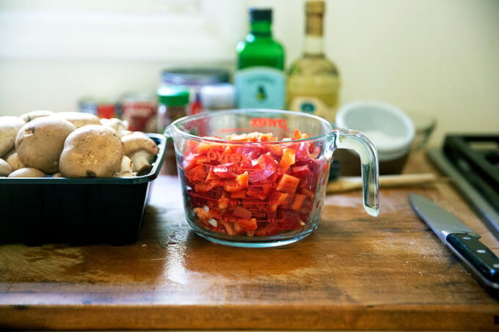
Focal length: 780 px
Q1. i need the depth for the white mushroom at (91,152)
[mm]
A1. About 640 mm.

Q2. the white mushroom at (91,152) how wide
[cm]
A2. About 4.4 cm.

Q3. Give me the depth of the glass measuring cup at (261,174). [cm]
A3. About 65.0 cm.

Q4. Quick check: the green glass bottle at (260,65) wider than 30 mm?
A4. Yes.

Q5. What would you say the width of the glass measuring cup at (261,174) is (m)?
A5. About 0.117 m.

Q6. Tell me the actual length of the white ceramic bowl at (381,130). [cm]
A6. About 8.6 cm.

